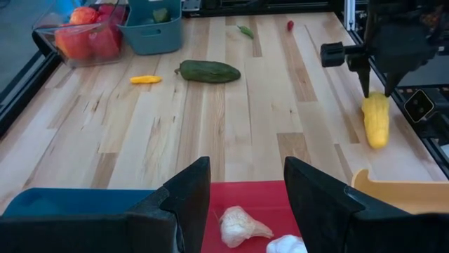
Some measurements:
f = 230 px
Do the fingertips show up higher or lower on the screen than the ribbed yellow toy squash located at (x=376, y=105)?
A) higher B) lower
B
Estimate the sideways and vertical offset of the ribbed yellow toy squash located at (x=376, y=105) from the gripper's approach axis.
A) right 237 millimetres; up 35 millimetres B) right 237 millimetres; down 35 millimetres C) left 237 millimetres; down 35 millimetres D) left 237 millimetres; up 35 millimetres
B
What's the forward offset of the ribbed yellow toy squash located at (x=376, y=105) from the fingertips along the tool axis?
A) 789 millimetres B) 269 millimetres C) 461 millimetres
B
